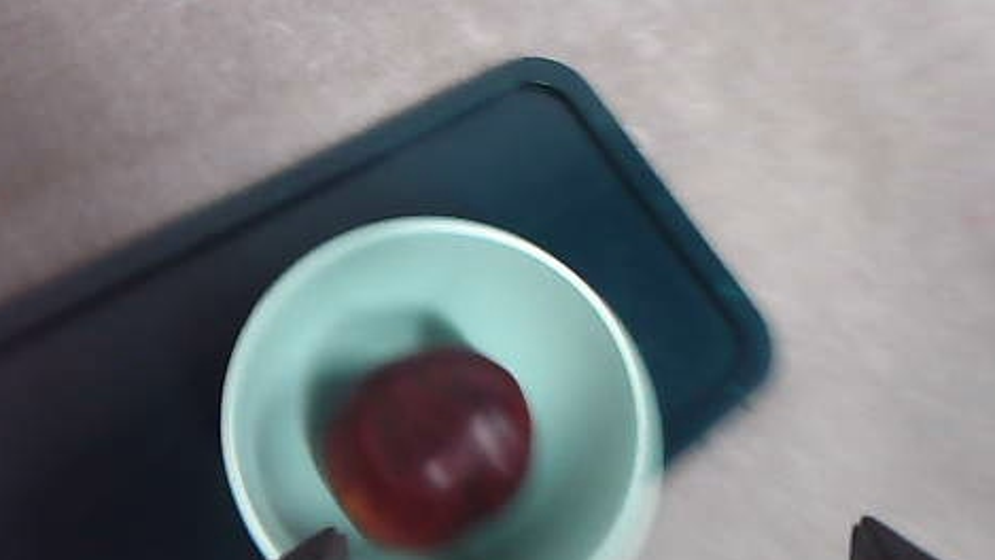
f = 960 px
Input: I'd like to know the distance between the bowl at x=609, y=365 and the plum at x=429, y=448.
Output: As the crow flies, the bowl at x=609, y=365 to the plum at x=429, y=448 is 6.2 cm.
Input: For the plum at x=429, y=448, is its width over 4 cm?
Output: yes
